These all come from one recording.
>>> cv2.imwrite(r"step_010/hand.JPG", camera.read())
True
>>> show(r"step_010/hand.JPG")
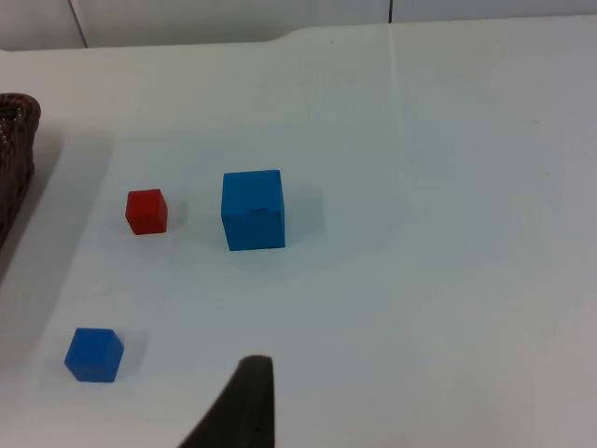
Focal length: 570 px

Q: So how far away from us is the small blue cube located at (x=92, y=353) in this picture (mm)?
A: 413
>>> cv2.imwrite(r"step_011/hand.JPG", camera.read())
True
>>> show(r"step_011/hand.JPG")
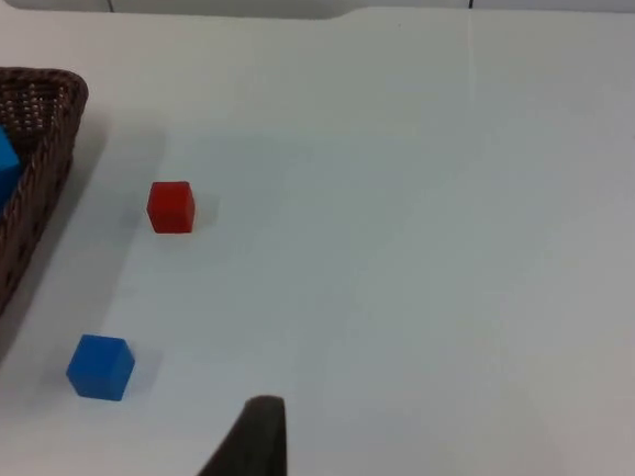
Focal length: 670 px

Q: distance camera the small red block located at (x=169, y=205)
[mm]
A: 504
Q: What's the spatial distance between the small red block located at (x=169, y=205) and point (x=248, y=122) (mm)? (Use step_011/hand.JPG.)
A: 145
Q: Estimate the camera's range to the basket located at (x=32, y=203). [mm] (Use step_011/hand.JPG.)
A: 463
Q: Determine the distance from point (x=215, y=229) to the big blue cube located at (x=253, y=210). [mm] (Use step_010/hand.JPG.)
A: 70
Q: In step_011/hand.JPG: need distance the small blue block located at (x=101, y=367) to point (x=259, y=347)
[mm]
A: 101
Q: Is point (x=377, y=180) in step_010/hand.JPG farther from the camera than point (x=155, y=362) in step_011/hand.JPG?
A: Yes.
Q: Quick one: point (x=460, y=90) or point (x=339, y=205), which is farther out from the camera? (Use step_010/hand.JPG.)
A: point (x=460, y=90)
